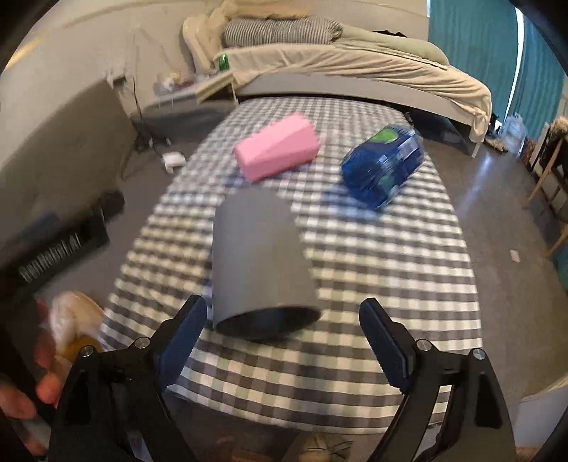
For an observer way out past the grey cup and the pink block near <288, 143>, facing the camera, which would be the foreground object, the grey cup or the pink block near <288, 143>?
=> the pink block
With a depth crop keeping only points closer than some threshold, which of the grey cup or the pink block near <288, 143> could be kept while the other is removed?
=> the grey cup
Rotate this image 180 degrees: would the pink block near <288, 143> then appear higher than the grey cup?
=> no
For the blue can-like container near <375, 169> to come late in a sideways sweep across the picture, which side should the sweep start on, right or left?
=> left
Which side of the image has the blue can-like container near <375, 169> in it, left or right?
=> right
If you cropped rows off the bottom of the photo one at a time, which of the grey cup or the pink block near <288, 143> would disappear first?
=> the grey cup
